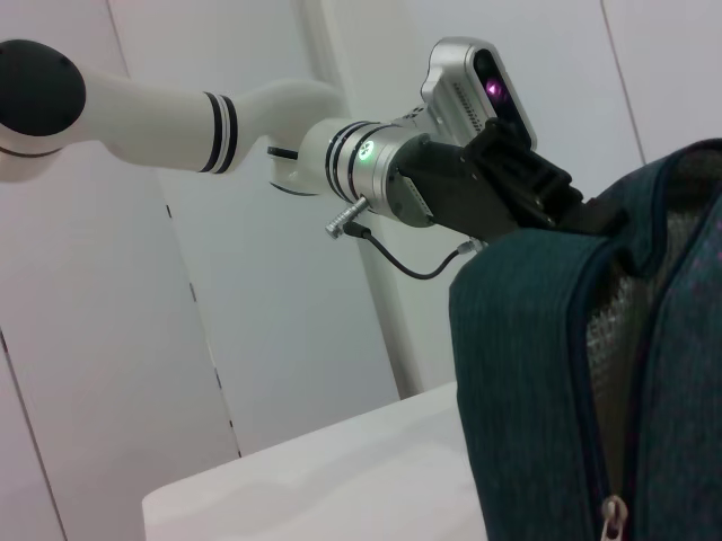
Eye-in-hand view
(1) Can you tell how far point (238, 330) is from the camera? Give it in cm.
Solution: It's roughly 146.7 cm from the lens.
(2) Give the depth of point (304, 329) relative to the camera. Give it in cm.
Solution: 149.2 cm, roughly.
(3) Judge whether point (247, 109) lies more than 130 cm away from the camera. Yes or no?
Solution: no
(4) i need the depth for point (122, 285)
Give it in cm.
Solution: That's 140.5 cm.
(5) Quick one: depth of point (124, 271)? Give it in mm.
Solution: Looks like 1404 mm.
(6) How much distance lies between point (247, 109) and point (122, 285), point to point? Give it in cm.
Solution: It comes to 97.4 cm.
